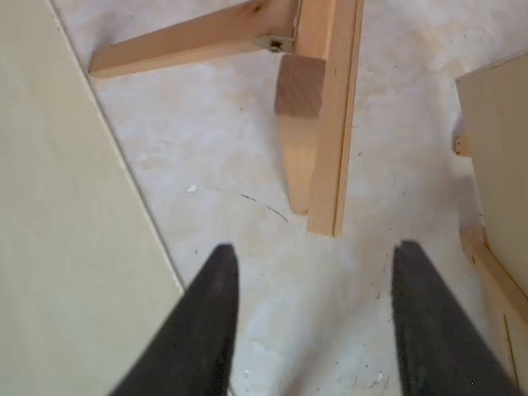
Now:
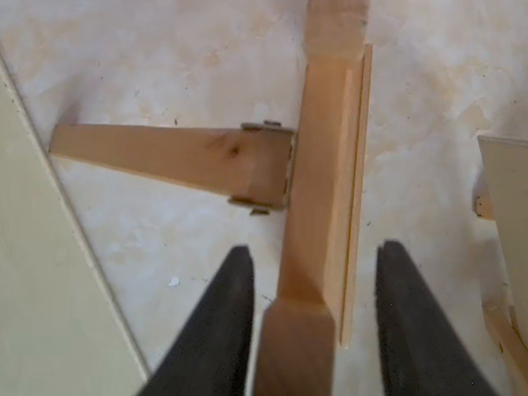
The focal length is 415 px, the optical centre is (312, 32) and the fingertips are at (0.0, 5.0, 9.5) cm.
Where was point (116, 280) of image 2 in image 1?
[144, 183]
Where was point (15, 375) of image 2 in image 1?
[62, 249]
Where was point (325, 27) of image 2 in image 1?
out of view
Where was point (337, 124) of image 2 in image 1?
out of view
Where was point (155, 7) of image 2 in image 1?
out of view
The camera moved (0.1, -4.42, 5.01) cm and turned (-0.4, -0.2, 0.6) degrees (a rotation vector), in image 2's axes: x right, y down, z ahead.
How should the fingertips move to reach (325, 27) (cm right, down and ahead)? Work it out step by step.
Match in image 1: out of view, so can't triangulate
Depth ≈ 9.5 cm
Right of the camera = (x - centre x) · depth / focal length = (325 - 312) · 9.5 / 415 = 0.3 cm
Down from the camera = (y - centre y) · depth / focal length = (27 - 32) · 9.5 / 415 = -0.1 cm
Offset = (right, down, depth) - fingertips = (0.3, -0.1, 9.5) - (0.0, 5.0, 9.5) = (0.3, -5.1, 0.0) cm
Between the fingers? no
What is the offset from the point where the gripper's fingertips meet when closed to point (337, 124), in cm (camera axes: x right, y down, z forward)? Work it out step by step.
Match in image 1: out of view, so can't triangulate
Depth ≈ 9.3 cm
Right of the camera ≈ 0.6 cm
Down from the camera ≈ 1.9 cm
Offset = (right, down, depth) - fingertips = (0.6, 1.9, 9.3) - (0.0, 5.0, 9.5) = (0.6, -3.1, -0.2) cm
Between the fingers? no
